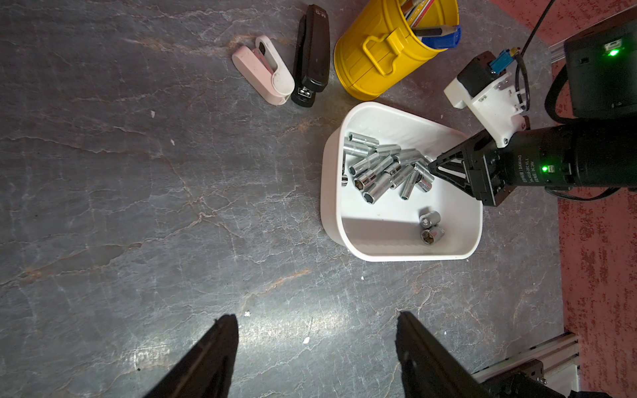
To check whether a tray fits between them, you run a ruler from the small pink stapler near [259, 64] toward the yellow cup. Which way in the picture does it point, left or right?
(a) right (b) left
a
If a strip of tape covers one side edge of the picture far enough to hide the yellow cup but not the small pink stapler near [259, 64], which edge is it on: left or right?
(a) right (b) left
a
